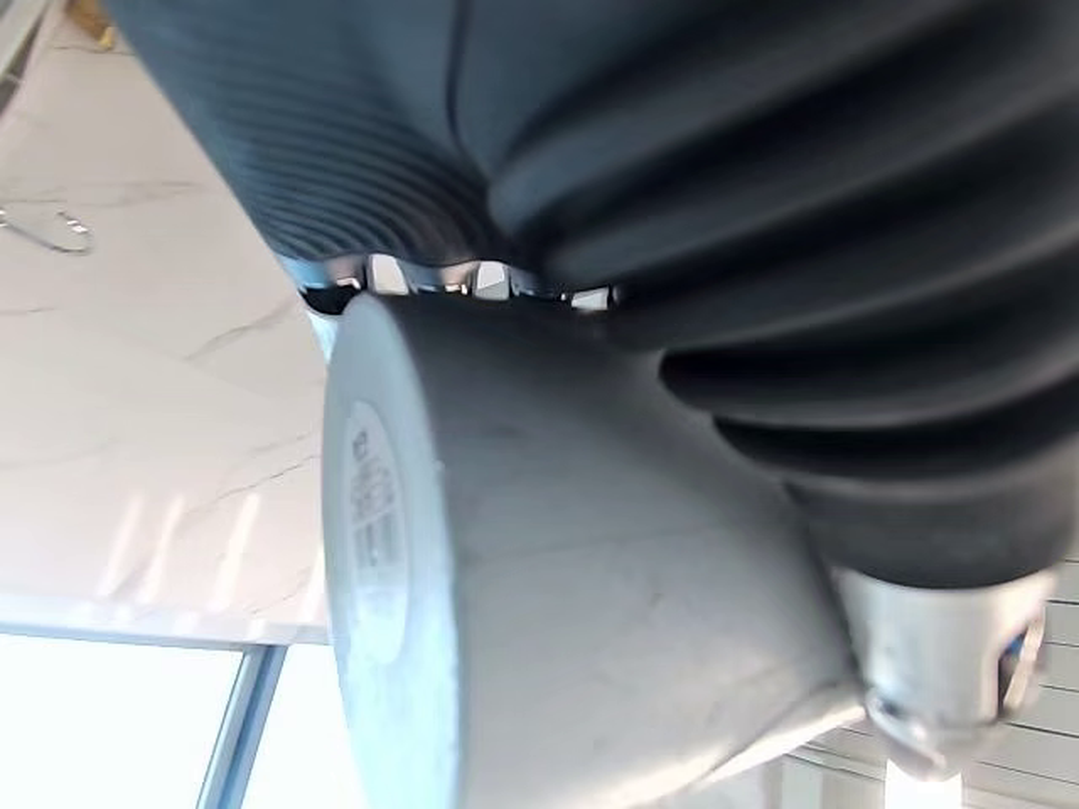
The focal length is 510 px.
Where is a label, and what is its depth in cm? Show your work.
Pixel: (376, 526)
Edge pixels: (367, 403), (385, 663)
Size in the image = √((385 − 367)² + (663 − 403)²) = 261 px
Physical size ≈ 4.0 cm
Distance from the camera = focal length × physical size / size in the image = 510 × 4.0 / 261 = 7.8 cm
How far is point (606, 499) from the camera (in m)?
0.064
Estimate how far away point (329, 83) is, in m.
0.057
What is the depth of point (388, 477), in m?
0.075
